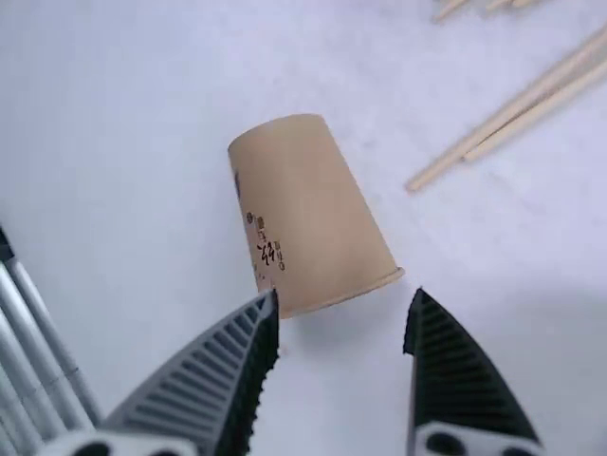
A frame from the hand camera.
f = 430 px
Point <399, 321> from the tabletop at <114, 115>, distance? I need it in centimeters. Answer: 23.5cm
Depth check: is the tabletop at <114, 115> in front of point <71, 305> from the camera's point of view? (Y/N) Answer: Y
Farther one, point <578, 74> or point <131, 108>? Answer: point <131, 108>
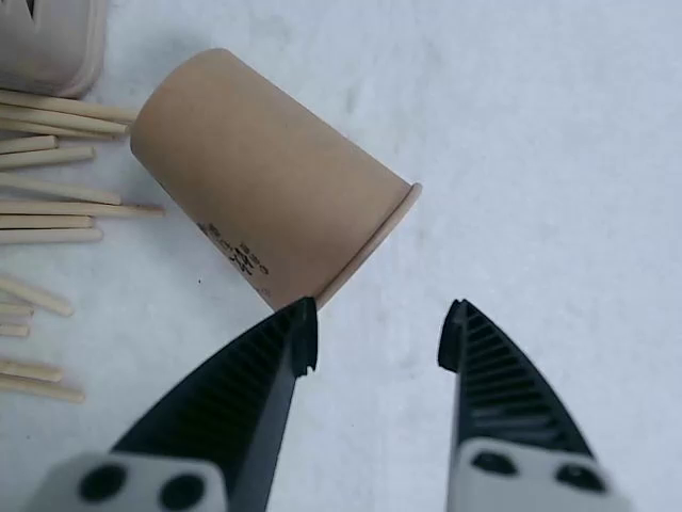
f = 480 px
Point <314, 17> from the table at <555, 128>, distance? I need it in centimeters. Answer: 11.6cm
